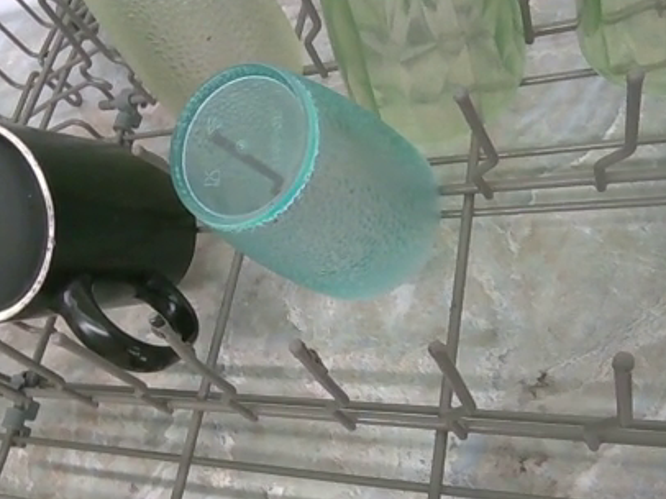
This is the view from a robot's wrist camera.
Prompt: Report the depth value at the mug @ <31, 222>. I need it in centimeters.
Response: 24.4 cm

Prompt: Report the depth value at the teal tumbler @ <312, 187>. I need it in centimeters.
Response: 19.6 cm

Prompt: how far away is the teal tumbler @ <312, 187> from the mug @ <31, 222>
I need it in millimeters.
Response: 119 mm

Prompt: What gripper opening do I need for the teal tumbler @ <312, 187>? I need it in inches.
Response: 2.5 in

